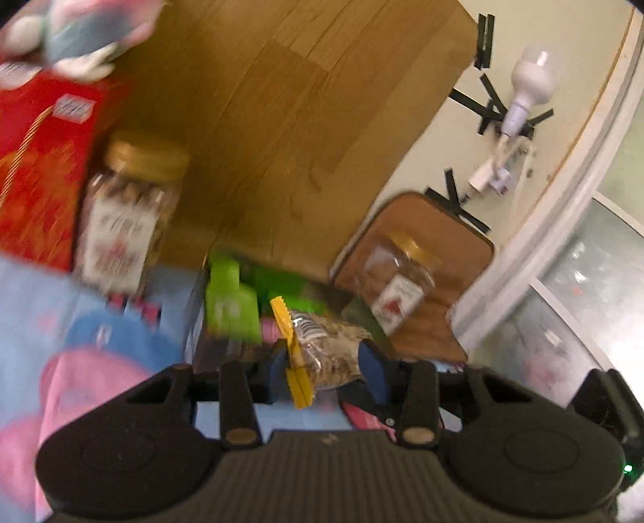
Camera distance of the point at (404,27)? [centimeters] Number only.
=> 28.2
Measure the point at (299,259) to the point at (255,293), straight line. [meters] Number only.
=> 0.164
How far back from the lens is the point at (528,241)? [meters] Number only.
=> 0.595
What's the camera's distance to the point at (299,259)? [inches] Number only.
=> 18.9
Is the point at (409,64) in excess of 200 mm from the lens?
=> yes
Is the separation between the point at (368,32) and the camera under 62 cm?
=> yes
